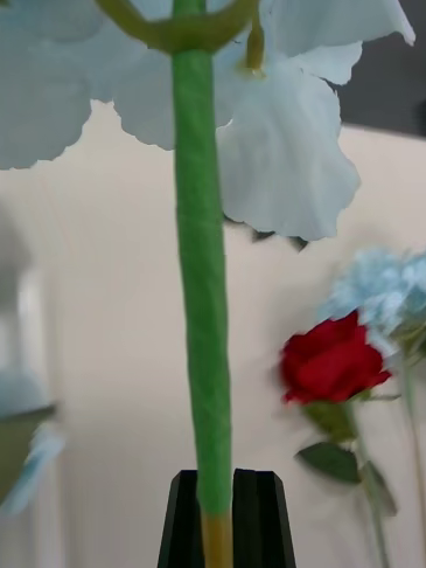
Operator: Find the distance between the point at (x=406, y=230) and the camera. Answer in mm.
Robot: roughly 553 millimeters
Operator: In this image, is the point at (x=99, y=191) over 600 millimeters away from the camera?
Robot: no
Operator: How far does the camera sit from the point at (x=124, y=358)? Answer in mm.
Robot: roughly 342 millimeters
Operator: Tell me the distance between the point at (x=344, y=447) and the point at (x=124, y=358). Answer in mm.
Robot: roughly 210 millimeters
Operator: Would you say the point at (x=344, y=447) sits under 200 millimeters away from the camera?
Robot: no
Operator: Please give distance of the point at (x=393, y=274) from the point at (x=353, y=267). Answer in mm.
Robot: roughly 60 millimeters
